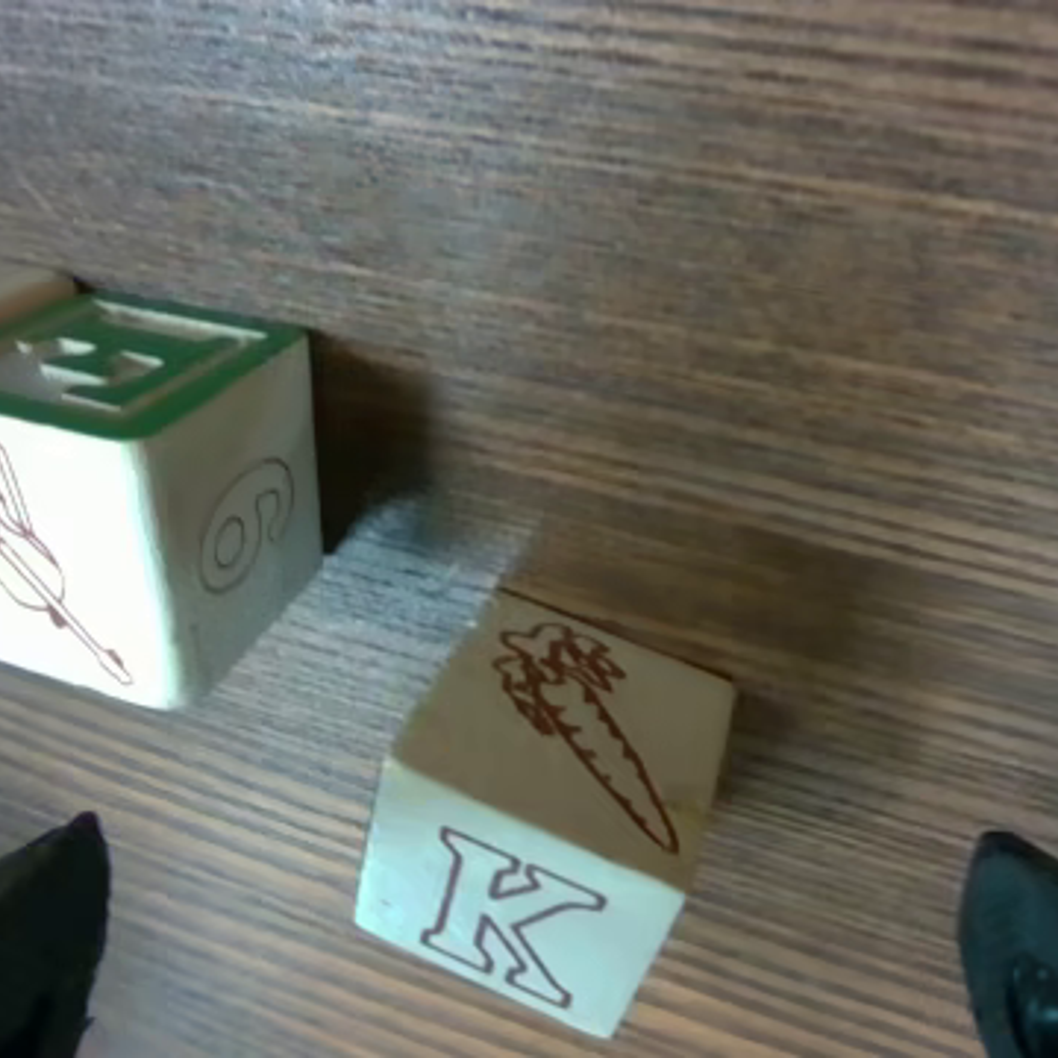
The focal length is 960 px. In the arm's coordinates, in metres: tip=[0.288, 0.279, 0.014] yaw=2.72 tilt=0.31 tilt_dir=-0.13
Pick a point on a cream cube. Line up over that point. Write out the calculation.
Cream cube: pixel (553, 765)
Spot straight below the gripper: (532, 876)
Offset right in the picture ≈ 0.001 m
Offset up in the picture ≈ 0.012 m
Picture right, in the arm's axes = (cos(yaw), sin(yaw)) = (cos(2.72), sin(2.72)) = (-0.912, 0.409)
Picture up, in the arm's axes = (-sin(yaw), cos(yaw)) = (-0.409, -0.912)
Move = offset right · picture right + offset up · picture up = 0.001 · (-0.912, 0.409) + 0.012 · (-0.409, -0.912) = (-0.006, -0.011) m
Target = tip + move = (0.288, 0.279) + (-0.006, -0.011) = (0.282, 0.268) m
Distance to move = √((-0.006)² + (-0.011)²) = 0.013 m
Already lined up (within 0.02 m)? 0.013 < 0.02, so yes
